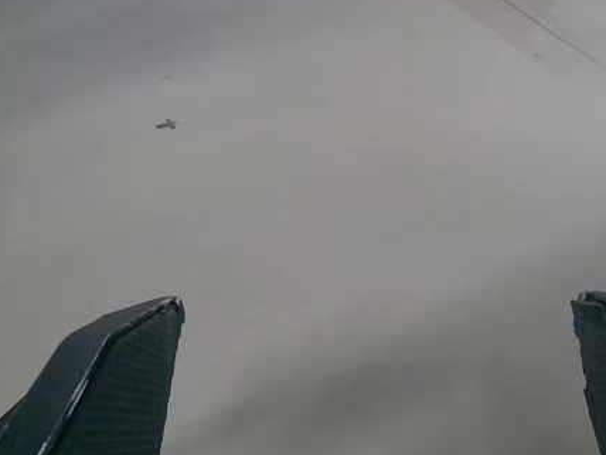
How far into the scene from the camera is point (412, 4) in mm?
312

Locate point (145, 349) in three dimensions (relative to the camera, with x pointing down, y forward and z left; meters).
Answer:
(0.018, 0.084, 0.024)

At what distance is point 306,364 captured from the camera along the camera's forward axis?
15.7 cm

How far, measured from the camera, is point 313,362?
0.158 m

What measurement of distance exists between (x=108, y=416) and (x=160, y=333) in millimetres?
22

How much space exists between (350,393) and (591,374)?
0.234 feet

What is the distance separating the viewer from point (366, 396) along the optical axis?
0.148 meters

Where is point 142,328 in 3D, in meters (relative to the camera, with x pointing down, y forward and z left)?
(0.015, 0.084, 0.024)

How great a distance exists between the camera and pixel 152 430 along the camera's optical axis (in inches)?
3.31

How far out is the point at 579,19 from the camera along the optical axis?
0.305 metres

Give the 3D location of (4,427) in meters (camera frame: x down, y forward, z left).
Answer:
(0.022, 0.062, 0.033)

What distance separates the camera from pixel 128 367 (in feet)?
0.254

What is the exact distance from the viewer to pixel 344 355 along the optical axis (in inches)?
6.33

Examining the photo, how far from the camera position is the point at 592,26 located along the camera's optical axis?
30.1cm
